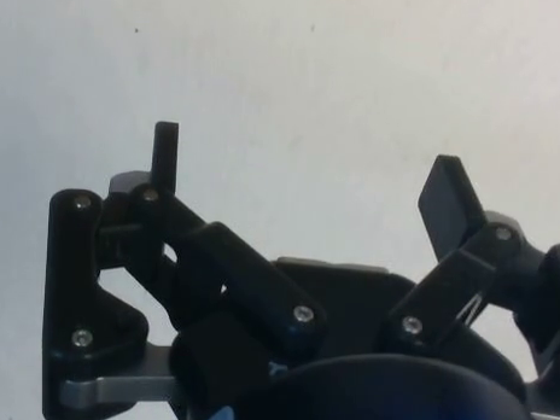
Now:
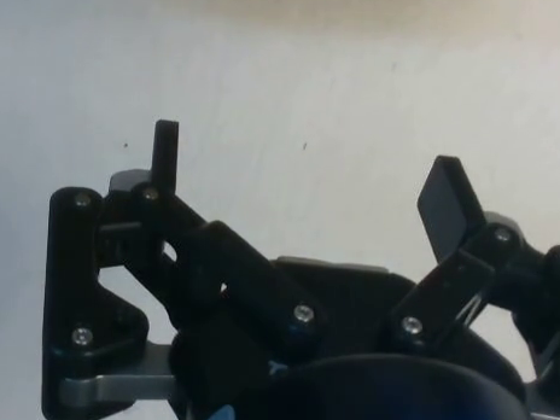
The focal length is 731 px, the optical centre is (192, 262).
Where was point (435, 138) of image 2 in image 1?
[444, 16]
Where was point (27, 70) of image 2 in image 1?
out of view
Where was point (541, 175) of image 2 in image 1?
[549, 52]
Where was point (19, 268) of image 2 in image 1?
[41, 154]
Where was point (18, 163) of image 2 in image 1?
[35, 50]
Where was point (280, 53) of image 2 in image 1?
out of view
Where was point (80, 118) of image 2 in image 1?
[92, 4]
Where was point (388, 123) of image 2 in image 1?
[396, 1]
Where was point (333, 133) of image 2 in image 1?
[342, 13]
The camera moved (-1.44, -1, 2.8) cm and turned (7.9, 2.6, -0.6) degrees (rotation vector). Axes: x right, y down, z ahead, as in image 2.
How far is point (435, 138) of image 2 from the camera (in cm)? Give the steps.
Match in image 1: (444, 16)
Lens distortion: small
Without the rotation = (444, 16) rotated by (-7.9, -2.6, 0.6) degrees = (401, 129)
Parallax in x = 401 − 435 = -34 px
Pixels from centre = 401 − 192 = 209 px
Depth = (focal length × move right − pixels from centre × move ahead) / parallax = (731 × (-1.44) − 209 × 2.8) / (-34) = (-1052.64 − 585.2) / (-34) = -1637.84 / (-34) = 48.2 cm
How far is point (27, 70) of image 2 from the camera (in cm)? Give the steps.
Match in image 1: out of view, so can't triangulate
Depth ≈ 45.5 cm
